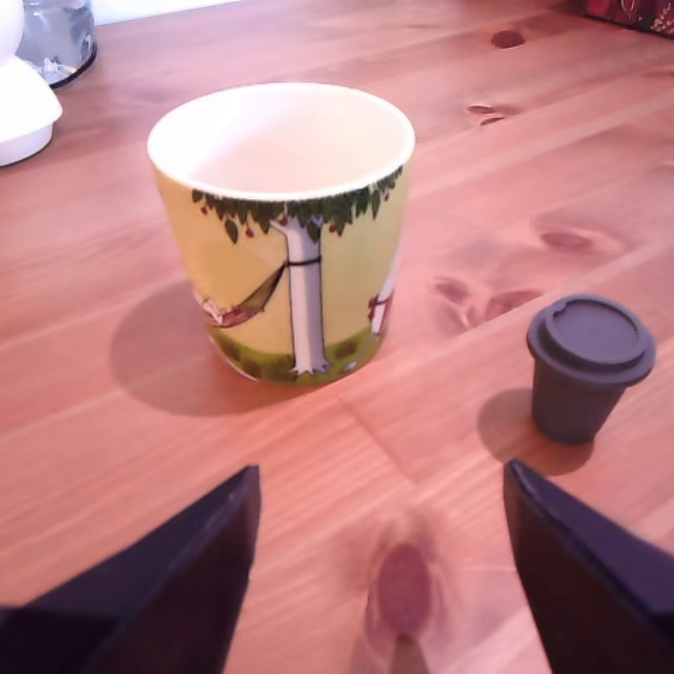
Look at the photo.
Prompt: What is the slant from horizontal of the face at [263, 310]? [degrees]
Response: 86 deg

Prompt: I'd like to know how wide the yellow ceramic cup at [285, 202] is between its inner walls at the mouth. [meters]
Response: 0.077 m

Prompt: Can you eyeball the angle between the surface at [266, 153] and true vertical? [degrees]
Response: 8 deg

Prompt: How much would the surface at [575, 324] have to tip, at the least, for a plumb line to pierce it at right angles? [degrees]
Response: 2 deg

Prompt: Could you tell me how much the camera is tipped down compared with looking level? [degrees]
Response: 42 deg

